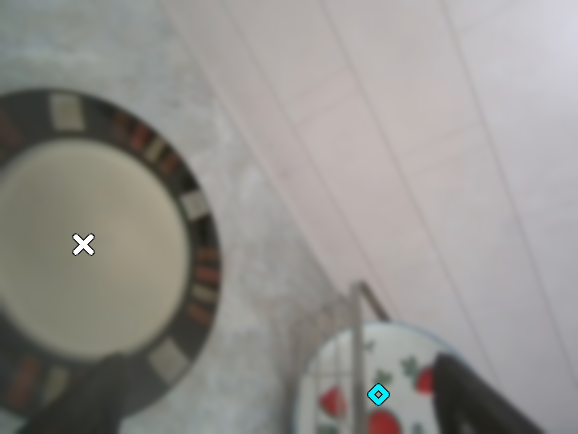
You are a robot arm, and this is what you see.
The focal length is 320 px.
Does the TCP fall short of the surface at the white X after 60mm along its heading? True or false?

True

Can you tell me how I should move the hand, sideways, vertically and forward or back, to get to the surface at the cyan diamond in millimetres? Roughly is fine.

115mm right / 269mm down / 163mm forward

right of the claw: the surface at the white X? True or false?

False

